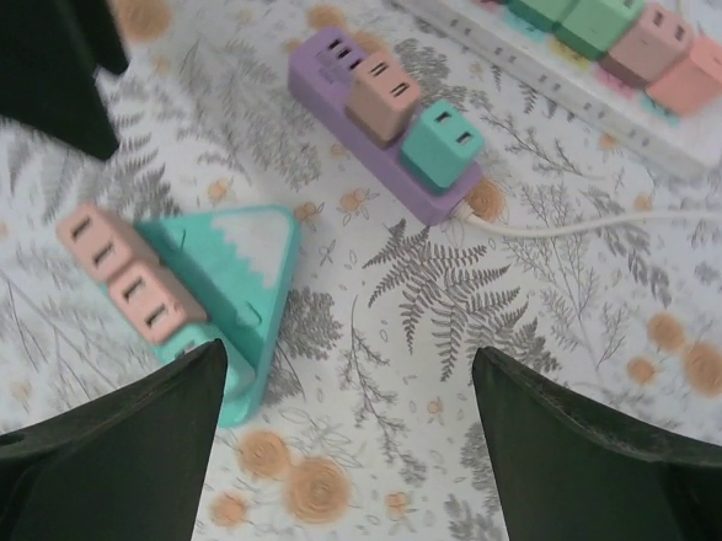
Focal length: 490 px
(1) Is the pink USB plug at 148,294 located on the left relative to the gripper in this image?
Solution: Yes
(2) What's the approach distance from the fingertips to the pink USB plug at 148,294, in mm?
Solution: 72 millimetres forward.
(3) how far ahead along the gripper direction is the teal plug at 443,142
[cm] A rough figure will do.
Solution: About 17 centimetres, forward only.
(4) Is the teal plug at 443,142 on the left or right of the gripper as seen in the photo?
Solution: It's right for the teal plug at 443,142.
